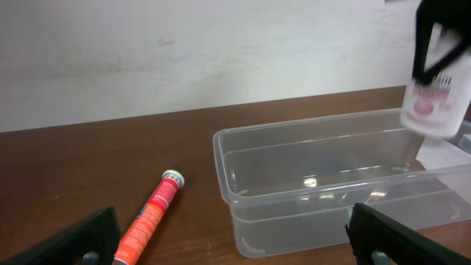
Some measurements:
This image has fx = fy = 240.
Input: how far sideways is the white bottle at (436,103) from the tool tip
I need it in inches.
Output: right: 9.3 in
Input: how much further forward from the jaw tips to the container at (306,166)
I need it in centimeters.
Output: roughly 23.1 cm
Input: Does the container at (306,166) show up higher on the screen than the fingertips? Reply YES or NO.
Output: YES
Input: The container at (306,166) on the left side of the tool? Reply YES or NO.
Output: NO
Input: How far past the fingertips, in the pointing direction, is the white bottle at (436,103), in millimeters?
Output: roughly 196 mm
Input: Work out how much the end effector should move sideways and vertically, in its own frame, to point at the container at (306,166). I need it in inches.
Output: right: 4.2 in; down: 5.2 in
